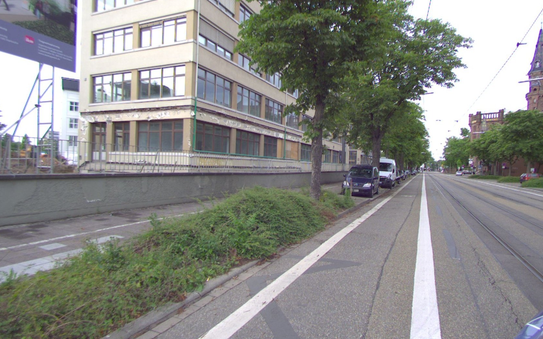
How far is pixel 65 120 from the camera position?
77142 mm

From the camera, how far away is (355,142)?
27.5 meters

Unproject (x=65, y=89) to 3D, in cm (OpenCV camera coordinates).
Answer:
(-4850, -1824, 7682)

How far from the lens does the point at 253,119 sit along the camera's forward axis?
109ft

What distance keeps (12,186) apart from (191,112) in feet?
61.8

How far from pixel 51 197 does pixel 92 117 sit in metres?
25.8

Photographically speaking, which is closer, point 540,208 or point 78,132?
point 540,208

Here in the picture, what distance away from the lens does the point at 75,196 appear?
24.7 ft

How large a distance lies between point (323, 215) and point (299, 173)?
11476 mm

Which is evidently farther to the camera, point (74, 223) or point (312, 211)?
point (312, 211)

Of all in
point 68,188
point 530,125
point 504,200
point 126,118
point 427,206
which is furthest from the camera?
point 530,125

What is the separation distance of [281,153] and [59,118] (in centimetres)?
6310

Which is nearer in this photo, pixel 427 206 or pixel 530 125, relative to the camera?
pixel 427 206

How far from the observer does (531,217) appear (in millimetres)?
10298

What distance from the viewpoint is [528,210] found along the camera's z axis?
39.7 feet

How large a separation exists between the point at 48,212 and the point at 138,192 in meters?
2.36

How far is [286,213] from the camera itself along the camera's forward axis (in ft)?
22.3

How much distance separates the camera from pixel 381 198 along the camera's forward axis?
16.9 metres

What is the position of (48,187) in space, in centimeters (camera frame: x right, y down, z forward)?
(-477, 36, 700)

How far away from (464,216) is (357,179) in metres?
7.75

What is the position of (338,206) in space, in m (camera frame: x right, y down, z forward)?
(2.30, 1.21, 11.04)

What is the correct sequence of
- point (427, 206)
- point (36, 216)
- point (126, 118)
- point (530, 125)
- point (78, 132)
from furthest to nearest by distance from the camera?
point (530, 125)
point (78, 132)
point (126, 118)
point (427, 206)
point (36, 216)

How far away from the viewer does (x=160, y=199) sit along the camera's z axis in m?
9.93
